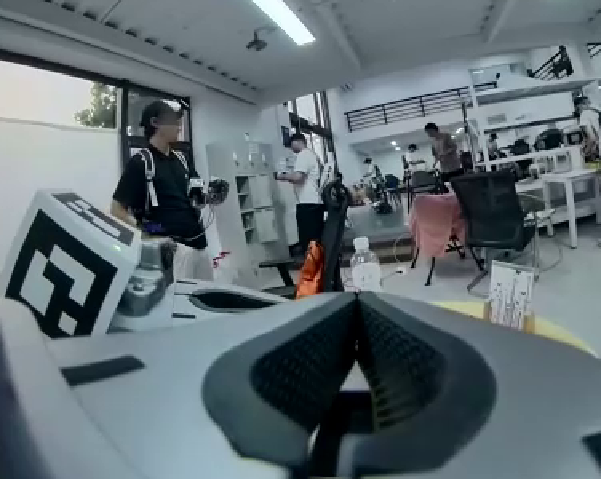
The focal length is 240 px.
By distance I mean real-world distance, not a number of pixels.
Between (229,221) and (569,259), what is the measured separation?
3598 millimetres

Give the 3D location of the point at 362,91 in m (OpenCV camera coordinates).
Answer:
(0.974, -2.519, 3.521)

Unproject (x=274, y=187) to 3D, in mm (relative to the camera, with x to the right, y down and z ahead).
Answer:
(-372, -691, 3297)

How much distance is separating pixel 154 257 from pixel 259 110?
4.39m

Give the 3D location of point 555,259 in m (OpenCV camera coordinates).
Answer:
(2.198, 0.342, 1.450)

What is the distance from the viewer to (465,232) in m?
1.58

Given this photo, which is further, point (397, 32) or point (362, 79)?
point (362, 79)

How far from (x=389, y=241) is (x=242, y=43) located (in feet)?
9.91

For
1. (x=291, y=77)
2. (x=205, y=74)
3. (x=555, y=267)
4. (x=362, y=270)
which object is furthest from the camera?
(x=291, y=77)

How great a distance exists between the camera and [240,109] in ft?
11.46

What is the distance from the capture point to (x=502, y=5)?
1.13 meters

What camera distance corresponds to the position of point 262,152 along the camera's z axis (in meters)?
3.28

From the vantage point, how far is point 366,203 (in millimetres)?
3934

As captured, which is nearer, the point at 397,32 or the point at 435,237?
the point at 435,237

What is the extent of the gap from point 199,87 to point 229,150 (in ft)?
3.50

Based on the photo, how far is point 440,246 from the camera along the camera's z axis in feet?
6.00

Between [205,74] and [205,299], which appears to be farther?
[205,74]

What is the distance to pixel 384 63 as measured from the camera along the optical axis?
262.3cm

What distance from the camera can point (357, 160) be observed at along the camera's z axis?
3899mm

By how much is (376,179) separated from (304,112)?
5.837 feet

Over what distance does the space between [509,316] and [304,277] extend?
1.08 meters

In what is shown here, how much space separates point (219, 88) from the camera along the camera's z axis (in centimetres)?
295.1

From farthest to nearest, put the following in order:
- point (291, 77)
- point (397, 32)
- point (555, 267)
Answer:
point (291, 77) → point (397, 32) → point (555, 267)
